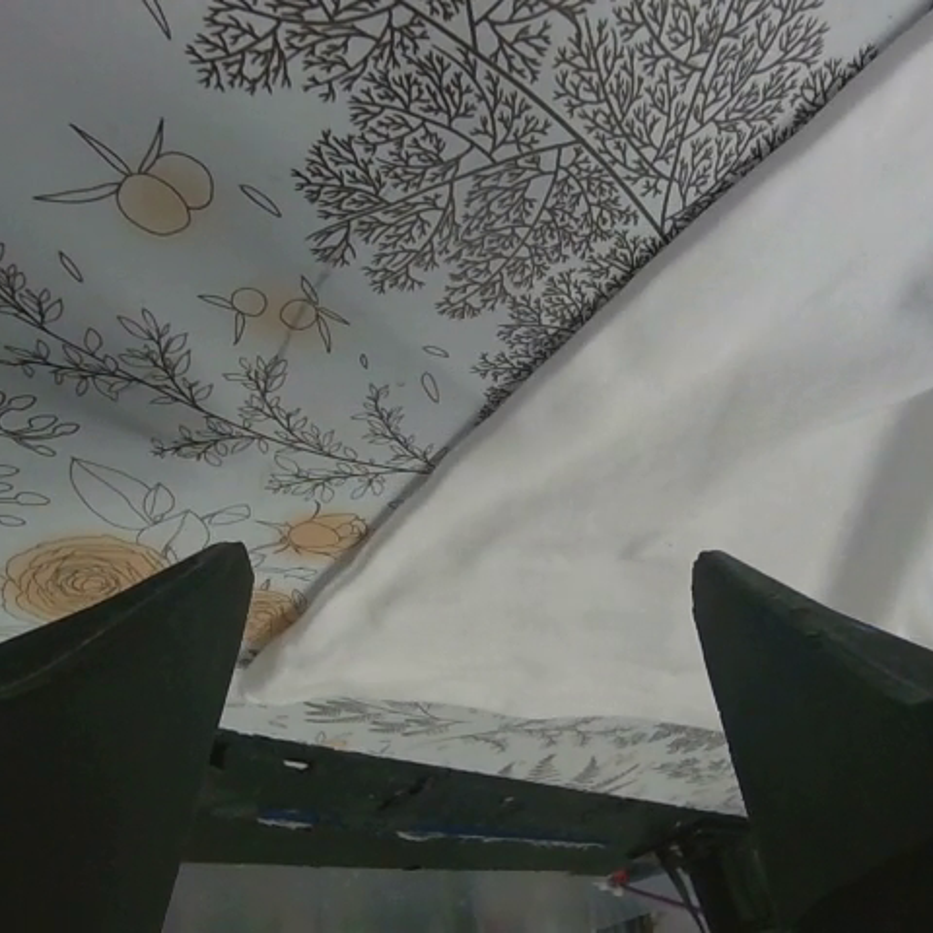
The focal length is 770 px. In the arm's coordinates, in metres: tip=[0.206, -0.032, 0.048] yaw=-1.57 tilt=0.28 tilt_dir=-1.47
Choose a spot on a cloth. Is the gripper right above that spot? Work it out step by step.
Cloth: pixel (850, 387)
Where the gripper would land: (426, 441)
Gap right in the image ≈ 0.110 m
Gap up in the image ≈ -0.007 m (as if seen from straight overhead; perspective puts the point's pixel above the landing spot)
Image right, in the arm's axes = (cos(yaw), sin(yaw)) = (cos(-1.57), sin(-1.57)) = (0.001, -1.000)
Image up, in the arm's axes = (-sin(yaw), cos(yaw)) = (1.000, 0.001)
Move = gap right * image right + gap up * image up = 0.110 * (0.001, -1.000) + (-0.007) * (1.000, 0.001) = (-0.007, -0.110) m
Target = tip + move = (0.206, -0.032) + (-0.007, -0.110) = (0.199, -0.142) m
Length of the move = sqrt((-0.007)^2 + (-0.110)^2) = 0.110 m
Lined up (within 0.02 m)? 0.110 >= 0.02, so no
